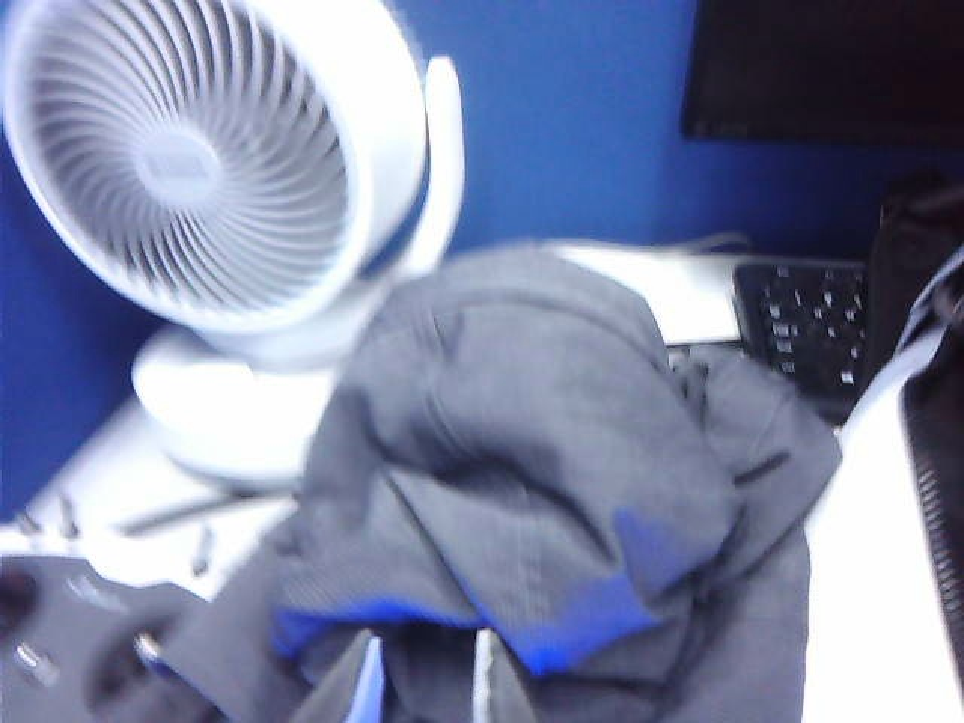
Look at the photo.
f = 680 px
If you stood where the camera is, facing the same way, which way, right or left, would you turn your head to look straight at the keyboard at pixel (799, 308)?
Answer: Right.
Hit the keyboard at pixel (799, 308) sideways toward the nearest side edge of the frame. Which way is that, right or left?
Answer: Right.
